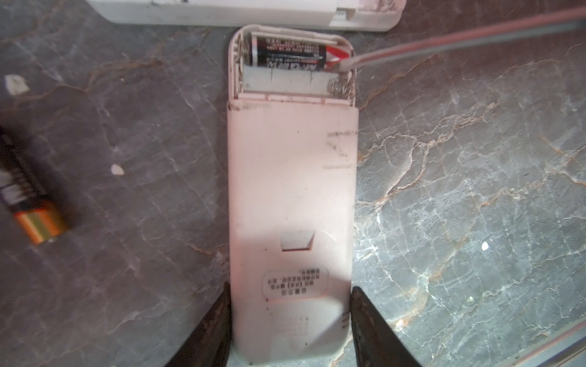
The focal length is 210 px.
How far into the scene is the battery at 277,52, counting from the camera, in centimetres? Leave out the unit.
8
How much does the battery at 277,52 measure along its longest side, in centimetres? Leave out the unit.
4
